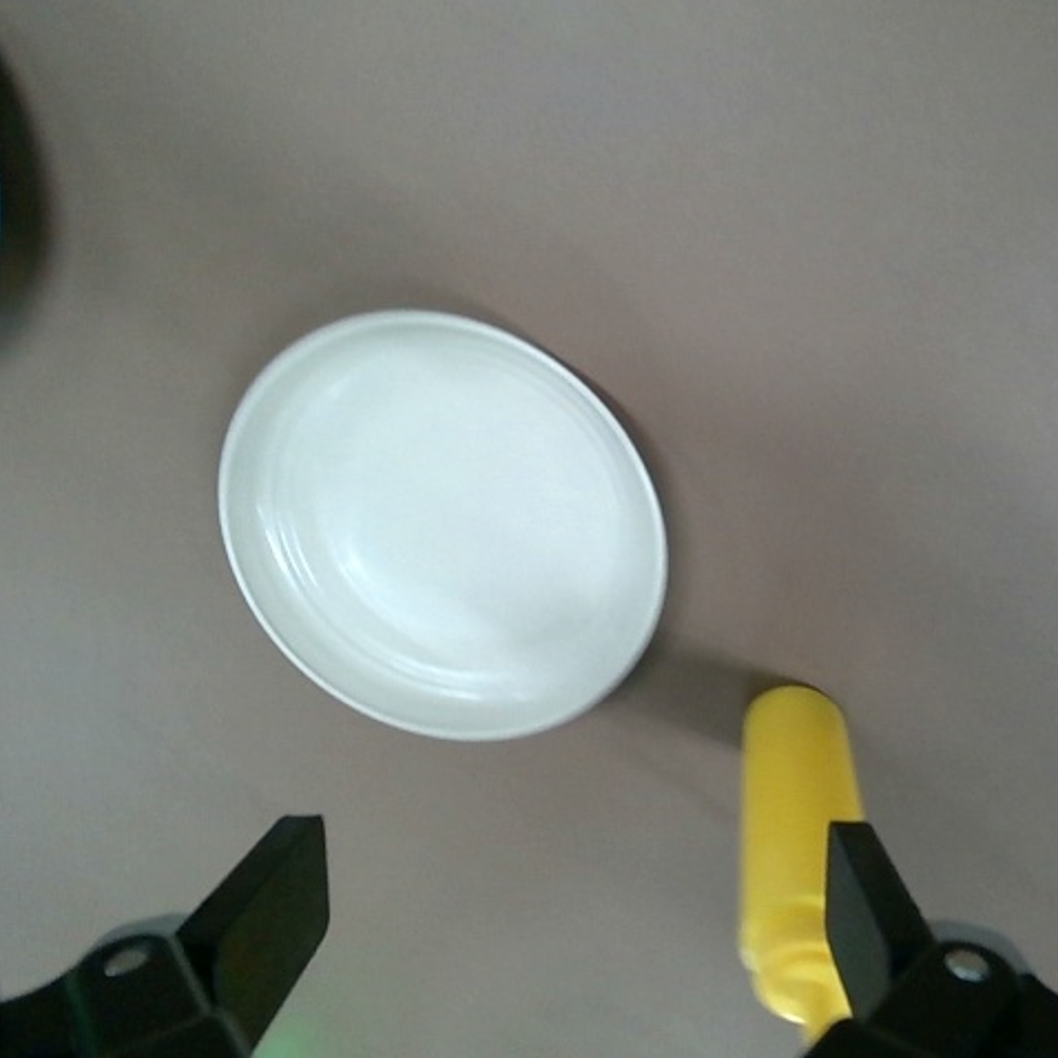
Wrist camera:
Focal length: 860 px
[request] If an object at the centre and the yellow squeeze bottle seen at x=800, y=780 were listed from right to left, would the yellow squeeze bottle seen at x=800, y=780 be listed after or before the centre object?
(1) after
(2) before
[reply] 2
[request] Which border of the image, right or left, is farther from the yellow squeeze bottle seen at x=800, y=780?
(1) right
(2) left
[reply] 2
